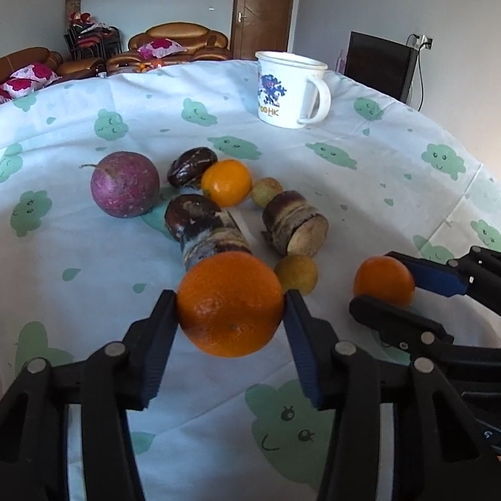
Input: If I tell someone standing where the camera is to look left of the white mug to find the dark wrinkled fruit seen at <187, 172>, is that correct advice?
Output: yes
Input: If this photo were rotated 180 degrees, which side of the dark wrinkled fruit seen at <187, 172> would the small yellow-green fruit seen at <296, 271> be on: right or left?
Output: left
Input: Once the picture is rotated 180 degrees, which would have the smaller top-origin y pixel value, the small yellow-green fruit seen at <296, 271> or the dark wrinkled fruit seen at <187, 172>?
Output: the small yellow-green fruit
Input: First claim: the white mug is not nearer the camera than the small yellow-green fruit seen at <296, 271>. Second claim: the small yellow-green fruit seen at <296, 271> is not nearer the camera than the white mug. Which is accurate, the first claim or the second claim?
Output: the first claim
